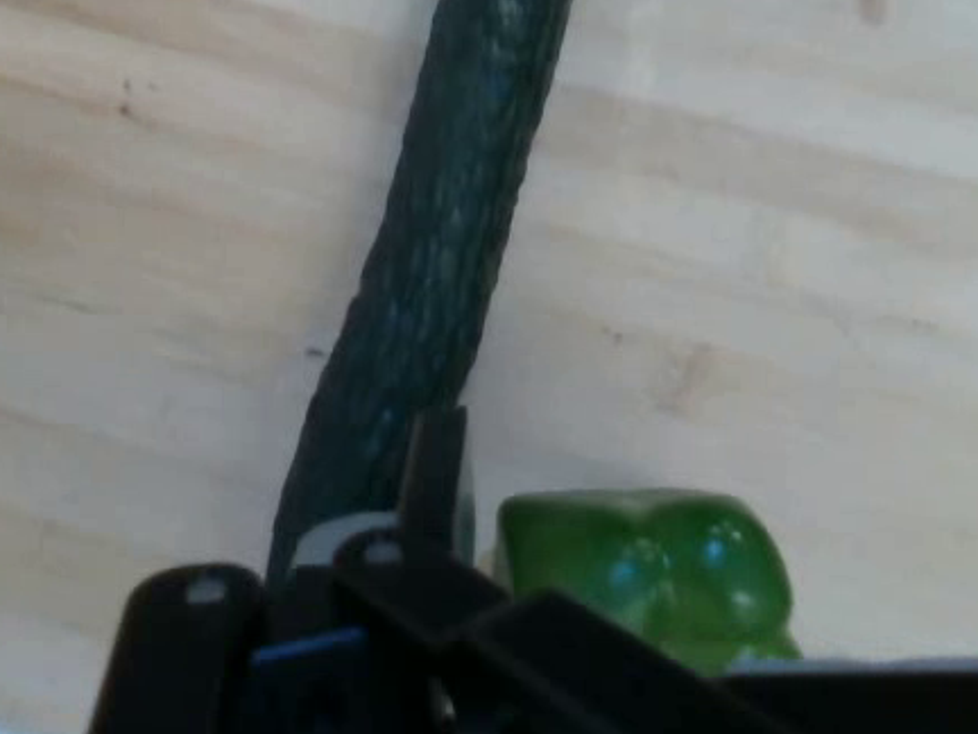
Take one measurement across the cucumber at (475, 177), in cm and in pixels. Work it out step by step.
Actual size ≈ 3.3 cm
Edges: (402, 156), (517, 189)
Size in the image = √((517 - 402)² + (189 - 156)²) = 120 px
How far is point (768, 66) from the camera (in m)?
0.424
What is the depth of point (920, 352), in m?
0.380
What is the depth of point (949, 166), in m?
0.409
